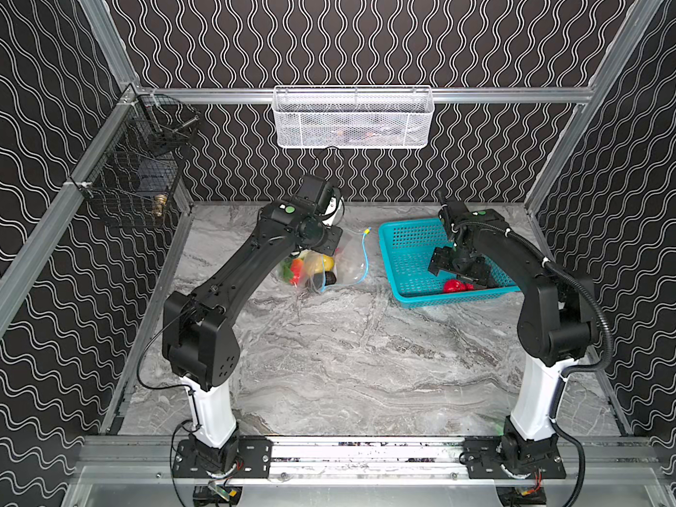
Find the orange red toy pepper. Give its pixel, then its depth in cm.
(297, 270), 98.4 cm
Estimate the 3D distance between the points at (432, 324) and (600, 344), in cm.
43.6
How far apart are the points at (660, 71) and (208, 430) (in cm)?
113.2
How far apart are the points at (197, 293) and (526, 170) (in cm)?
107.5
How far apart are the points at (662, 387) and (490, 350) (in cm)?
33.1
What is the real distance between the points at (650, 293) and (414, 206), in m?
0.657
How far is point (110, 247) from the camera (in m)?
0.863
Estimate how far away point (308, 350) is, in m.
0.913
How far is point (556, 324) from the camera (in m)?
0.533
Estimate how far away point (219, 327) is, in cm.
45.9
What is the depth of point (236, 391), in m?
0.852
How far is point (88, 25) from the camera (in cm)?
80.0
